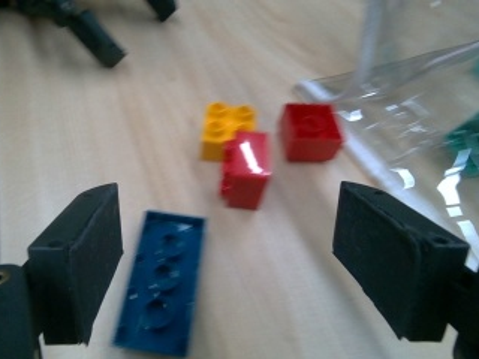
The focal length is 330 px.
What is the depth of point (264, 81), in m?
0.253
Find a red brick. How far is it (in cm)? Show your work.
Location: (310, 130)
Edge pixels: (280, 133), (340, 133)
Size in the image = 340 − 280 = 60 px
True size ≈ 3.5 cm
Distance from the camera = focal length × true size ÷ size in the image = 330 × 3.5 ÷ 60 = 19.2 cm
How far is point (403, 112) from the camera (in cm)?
23.8
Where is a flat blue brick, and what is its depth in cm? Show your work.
Location: (160, 281)
Edge pixels: (130, 277), (195, 289)
Size in the image = √((195 − 130)² + (289 − 277)²) = 66 px
True size ≈ 3.1 cm
Distance from the camera = focal length × true size ÷ size in the image = 330 × 3.1 ÷ 66 = 15.5 cm
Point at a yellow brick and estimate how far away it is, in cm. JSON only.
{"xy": [223, 127], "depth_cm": 19.0}
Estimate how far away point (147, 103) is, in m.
0.232
